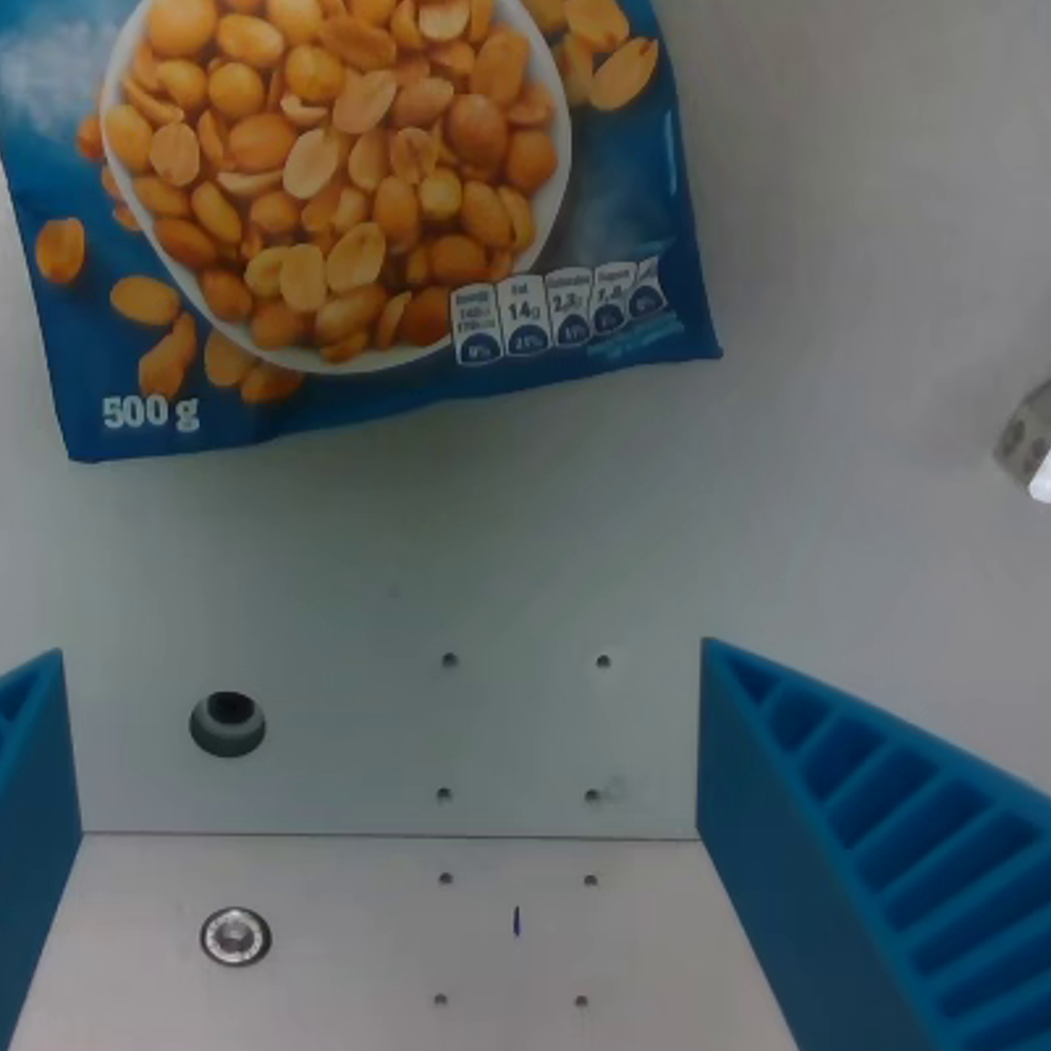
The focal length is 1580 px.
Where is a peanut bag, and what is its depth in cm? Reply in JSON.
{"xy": [342, 174], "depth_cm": 30.1}
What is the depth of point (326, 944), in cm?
40.8
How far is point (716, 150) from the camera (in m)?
0.323
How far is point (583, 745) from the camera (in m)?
0.384
